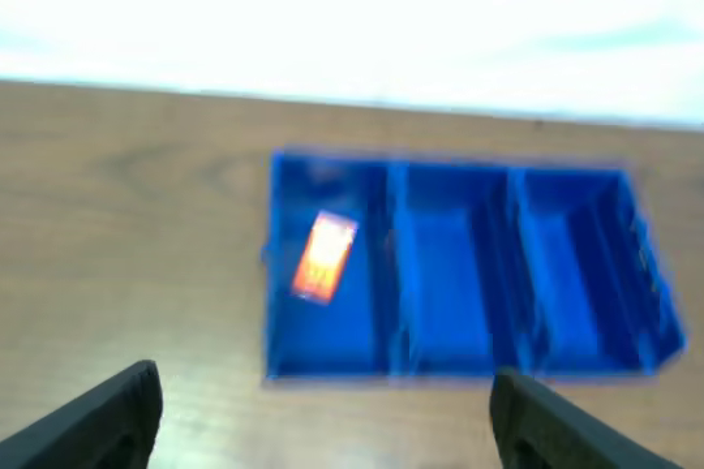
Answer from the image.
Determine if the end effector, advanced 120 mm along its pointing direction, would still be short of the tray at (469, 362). yes
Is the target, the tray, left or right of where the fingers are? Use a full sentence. To reach the tray, the hand has to go right.
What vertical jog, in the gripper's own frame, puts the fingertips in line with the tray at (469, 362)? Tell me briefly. Shift 173 mm down.
